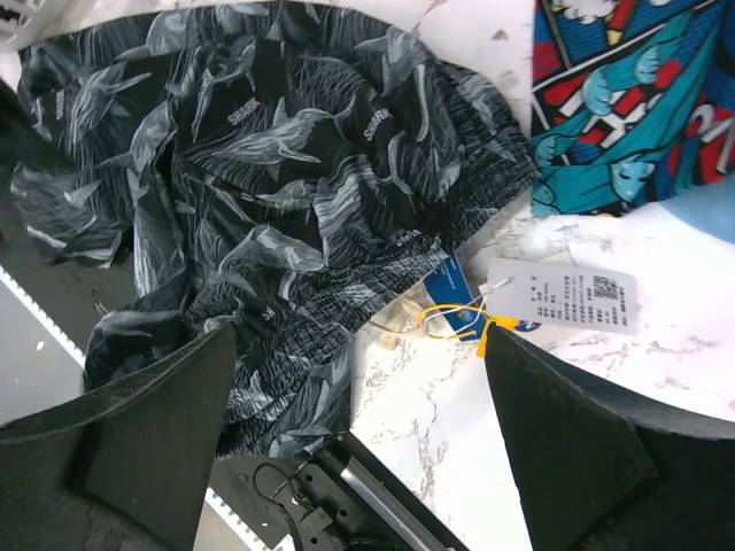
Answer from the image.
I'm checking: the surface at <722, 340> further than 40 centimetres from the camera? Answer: No.
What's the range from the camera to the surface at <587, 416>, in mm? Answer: 82 millimetres or so.
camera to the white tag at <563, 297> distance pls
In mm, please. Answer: It's roughly 314 millimetres from the lens.
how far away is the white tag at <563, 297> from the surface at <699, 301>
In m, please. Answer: About 0.088 metres.
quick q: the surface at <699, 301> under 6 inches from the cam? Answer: No.
